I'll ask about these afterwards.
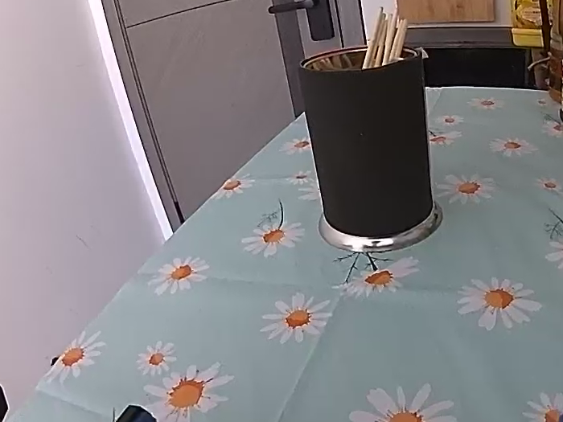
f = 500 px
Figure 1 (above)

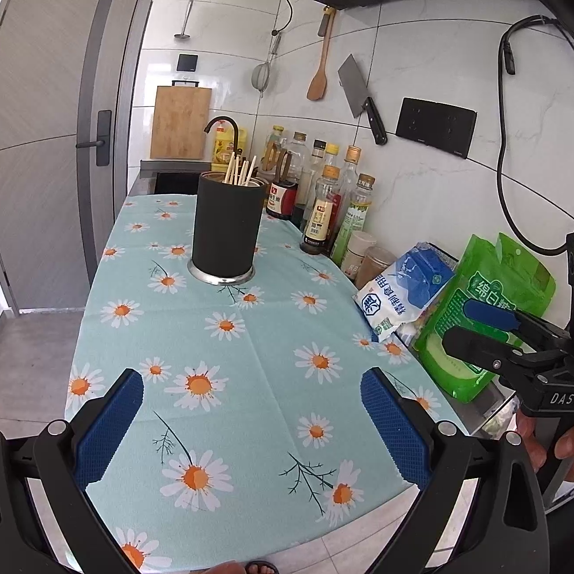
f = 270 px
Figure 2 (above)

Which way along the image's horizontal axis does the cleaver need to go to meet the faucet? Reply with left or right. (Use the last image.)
left
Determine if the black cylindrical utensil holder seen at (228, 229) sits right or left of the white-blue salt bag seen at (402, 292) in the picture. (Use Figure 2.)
left
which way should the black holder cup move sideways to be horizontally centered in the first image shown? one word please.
left
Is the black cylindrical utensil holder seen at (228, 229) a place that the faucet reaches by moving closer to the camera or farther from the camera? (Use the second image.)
closer
